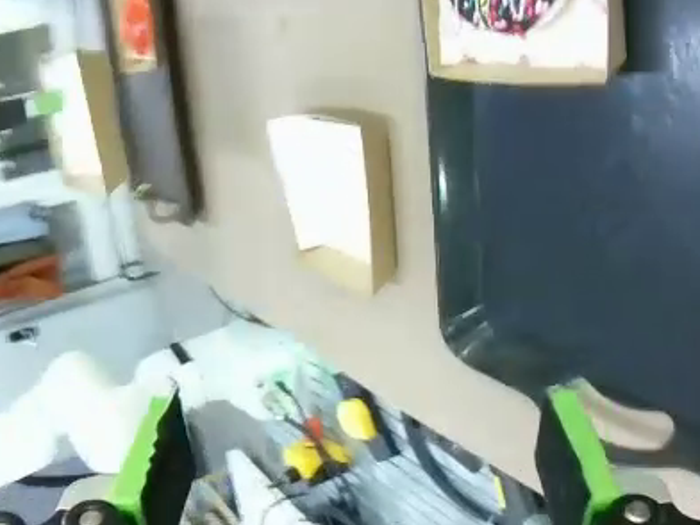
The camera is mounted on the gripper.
depth of the spot at pixel (627, 63) -> The spot at pixel (627, 63) sits about 0.303 m away.
What is the true 3D distance from the spot at pixel (84, 234) to the spot at pixel (250, 247)? -> Roughly 3.718 m in a straight line.
Could you work out the distance between the spot at pixel (506, 147) and the spot at pixel (627, 63)? -> ~0.104 m
Who's farther from the camera here, the spot at pixel (590, 293) or the spot at pixel (250, 247)? -> It's the spot at pixel (250, 247).
